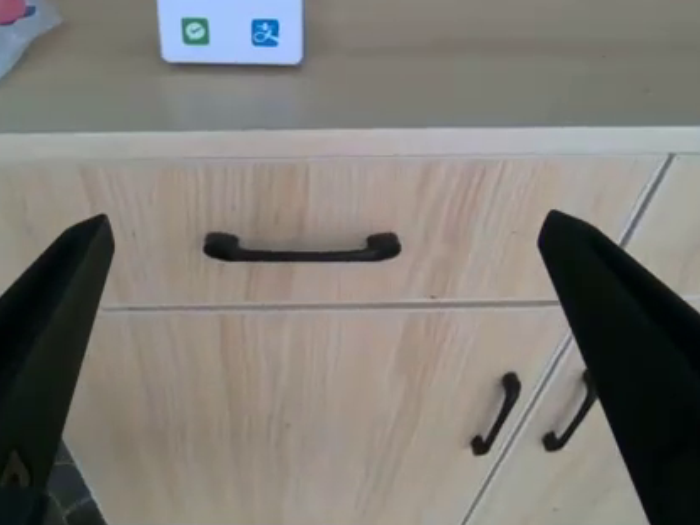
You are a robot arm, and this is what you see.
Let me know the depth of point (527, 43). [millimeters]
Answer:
around 441 millimeters
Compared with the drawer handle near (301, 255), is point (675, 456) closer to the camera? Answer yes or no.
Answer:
yes
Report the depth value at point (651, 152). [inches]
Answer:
around 14.6 inches
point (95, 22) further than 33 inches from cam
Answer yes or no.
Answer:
no
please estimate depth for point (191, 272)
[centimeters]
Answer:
around 39.0 centimeters
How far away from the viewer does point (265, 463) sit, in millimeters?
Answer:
around 604 millimeters
